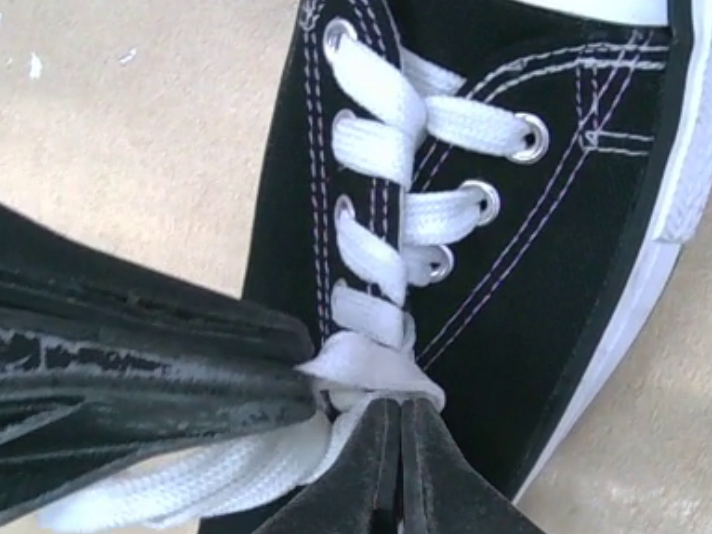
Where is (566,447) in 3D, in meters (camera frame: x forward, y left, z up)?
(0.183, -0.049, -0.042)

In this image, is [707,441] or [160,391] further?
[707,441]

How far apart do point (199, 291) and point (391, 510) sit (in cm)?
4.6

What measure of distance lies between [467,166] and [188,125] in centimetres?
9.9

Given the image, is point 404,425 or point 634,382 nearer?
point 404,425

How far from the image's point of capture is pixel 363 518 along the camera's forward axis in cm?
8.8

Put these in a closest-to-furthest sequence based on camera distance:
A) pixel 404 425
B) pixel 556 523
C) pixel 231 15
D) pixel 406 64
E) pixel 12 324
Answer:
pixel 12 324 → pixel 404 425 → pixel 406 64 → pixel 556 523 → pixel 231 15

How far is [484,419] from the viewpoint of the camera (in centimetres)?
16.5

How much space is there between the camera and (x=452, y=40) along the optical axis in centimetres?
15.1

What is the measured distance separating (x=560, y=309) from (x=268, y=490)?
6.5 centimetres

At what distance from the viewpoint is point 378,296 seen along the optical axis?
0.515 feet

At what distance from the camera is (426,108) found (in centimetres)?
15.4

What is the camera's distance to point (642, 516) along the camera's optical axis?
0.577 feet

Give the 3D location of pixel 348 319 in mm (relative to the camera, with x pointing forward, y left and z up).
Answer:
(159, 1, -10)

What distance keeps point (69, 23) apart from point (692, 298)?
18.8 cm

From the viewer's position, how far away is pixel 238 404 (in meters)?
0.119

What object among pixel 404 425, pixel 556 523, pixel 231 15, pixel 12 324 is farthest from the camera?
pixel 231 15

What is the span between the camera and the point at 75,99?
24.6cm

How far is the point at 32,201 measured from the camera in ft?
0.850

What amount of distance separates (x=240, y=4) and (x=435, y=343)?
0.106m

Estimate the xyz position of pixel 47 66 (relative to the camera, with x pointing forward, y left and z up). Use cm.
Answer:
(25.0, 9.1, 5.9)

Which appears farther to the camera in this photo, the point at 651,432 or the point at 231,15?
the point at 231,15

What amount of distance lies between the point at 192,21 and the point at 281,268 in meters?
0.084
